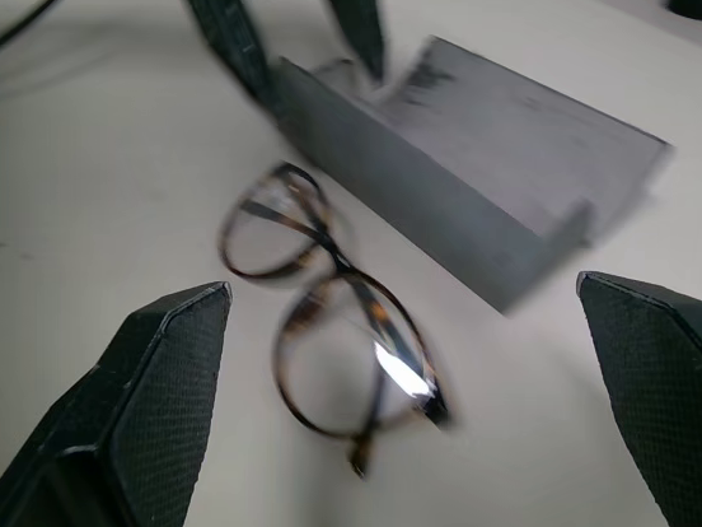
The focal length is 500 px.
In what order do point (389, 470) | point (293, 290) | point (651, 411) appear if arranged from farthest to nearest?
point (293, 290)
point (389, 470)
point (651, 411)

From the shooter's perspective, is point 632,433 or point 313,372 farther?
point 313,372

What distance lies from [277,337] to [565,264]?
0.13 m

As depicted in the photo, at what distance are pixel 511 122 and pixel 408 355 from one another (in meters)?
0.14

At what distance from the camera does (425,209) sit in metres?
0.20

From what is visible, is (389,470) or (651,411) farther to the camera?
(389,470)

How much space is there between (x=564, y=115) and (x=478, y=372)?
142mm

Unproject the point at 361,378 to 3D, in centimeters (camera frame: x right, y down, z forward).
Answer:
(0.4, 3.8, 16.6)

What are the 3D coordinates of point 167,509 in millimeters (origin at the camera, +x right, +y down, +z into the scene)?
(-25, 34, 69)

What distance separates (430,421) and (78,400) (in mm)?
117

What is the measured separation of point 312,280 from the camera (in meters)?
0.20

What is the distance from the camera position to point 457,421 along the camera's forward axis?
6.19 inches

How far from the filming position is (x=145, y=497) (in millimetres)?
63

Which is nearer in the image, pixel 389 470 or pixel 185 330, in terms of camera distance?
pixel 185 330

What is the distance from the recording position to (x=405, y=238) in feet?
0.72

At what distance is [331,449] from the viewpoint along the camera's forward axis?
0.15 m

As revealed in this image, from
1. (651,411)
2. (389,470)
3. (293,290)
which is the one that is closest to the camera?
(651,411)

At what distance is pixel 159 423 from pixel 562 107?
0.24 m

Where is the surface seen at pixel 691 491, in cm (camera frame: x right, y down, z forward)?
(4.7, 3.1, 6.7)

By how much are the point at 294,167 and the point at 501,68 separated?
11.9 centimetres

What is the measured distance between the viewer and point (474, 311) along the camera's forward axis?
0.629ft

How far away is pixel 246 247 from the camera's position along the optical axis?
0.676ft

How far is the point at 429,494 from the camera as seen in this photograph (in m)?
0.14
